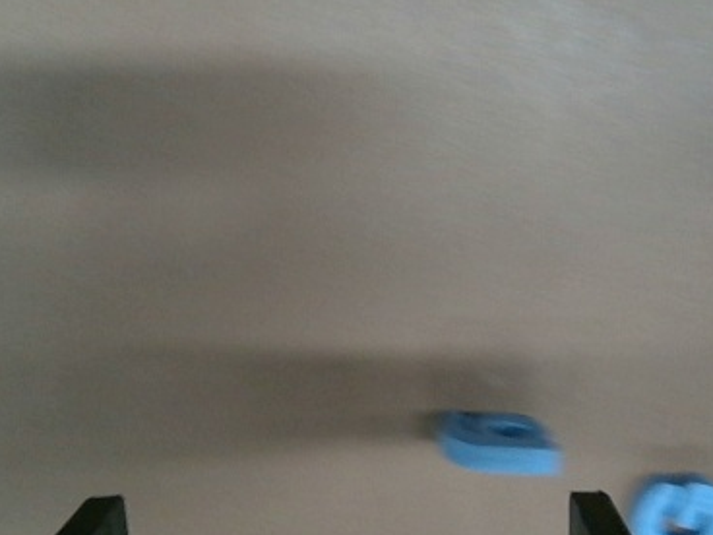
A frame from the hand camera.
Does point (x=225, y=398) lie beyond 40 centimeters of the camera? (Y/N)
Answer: N
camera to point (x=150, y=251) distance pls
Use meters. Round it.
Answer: 0.22 meters
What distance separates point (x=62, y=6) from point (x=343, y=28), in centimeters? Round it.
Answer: 7 centimeters
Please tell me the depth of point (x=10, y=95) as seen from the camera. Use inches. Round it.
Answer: 8 inches
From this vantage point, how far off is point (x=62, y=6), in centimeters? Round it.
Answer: 20 centimeters
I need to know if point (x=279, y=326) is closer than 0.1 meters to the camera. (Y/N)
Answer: N
